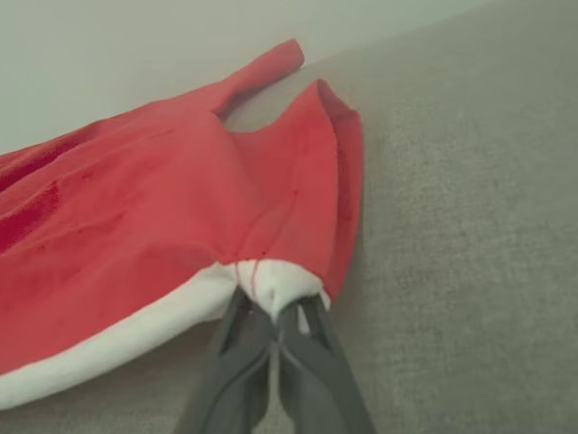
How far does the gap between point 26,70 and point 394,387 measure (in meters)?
0.589

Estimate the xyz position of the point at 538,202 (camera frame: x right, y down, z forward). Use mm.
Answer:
(75, -4, 147)

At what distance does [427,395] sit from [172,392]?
77 millimetres

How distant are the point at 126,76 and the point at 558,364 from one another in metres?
0.535

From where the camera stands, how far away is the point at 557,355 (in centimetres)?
11.1

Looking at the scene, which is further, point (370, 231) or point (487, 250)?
point (370, 231)

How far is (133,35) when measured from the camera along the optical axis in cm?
51.2

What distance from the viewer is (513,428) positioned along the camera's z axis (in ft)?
0.339

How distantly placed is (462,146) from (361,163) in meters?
0.038

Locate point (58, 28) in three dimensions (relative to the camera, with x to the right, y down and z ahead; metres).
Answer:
(-0.250, -0.205, 0.518)

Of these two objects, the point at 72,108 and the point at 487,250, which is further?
the point at 72,108

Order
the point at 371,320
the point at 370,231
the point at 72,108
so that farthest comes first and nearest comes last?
the point at 72,108 > the point at 370,231 > the point at 371,320

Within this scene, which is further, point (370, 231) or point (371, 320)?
point (370, 231)

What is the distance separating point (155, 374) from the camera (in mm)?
155

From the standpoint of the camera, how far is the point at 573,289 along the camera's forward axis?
0.400 feet

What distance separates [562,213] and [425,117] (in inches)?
3.23

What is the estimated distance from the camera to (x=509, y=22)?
252 millimetres

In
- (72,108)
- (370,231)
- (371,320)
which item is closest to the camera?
(371,320)

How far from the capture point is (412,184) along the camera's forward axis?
177 millimetres

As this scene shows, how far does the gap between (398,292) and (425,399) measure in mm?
34

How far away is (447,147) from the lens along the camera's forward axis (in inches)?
7.31

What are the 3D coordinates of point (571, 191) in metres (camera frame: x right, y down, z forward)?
(0.084, -0.008, 0.146)

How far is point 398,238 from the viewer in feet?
0.521
